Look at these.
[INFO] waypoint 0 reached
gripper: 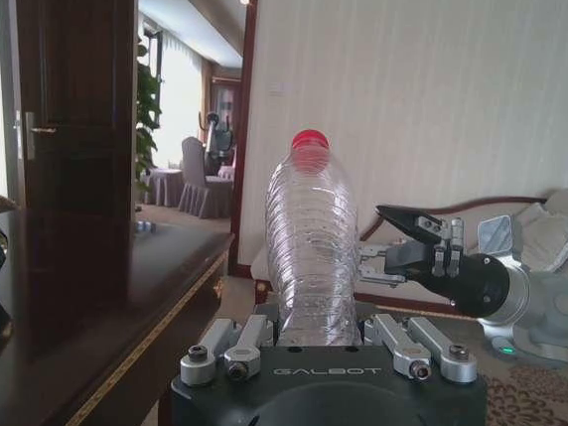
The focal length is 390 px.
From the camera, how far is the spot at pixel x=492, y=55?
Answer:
2.35 meters
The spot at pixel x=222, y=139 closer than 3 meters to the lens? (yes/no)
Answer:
no
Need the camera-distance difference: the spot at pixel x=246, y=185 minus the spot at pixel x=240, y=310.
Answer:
0.43 meters
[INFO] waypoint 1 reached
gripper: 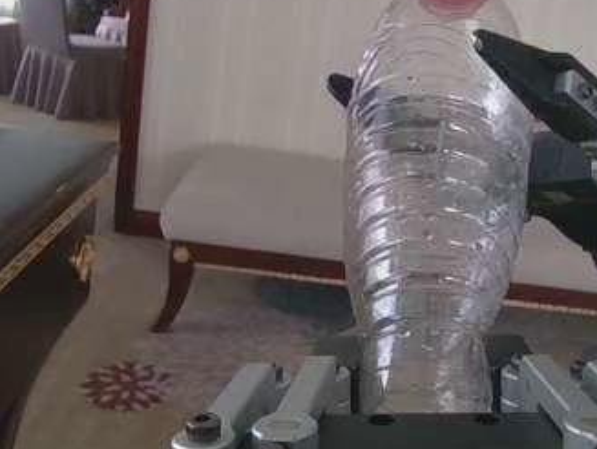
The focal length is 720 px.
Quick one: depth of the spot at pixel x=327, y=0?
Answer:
2.42 meters
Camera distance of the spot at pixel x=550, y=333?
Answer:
2.30 meters
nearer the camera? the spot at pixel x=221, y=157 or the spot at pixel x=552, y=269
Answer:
the spot at pixel x=552, y=269
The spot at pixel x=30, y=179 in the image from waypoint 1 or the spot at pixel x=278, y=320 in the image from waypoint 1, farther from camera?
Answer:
the spot at pixel x=278, y=320 in the image from waypoint 1
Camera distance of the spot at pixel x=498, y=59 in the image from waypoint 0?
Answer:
2.35 meters
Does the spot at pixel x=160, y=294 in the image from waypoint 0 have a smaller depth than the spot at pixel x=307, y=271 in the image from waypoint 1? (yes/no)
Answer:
yes
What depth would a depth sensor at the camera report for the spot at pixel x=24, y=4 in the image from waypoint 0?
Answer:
1.85 meters
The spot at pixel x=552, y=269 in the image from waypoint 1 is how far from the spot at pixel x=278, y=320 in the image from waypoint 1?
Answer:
0.83 meters
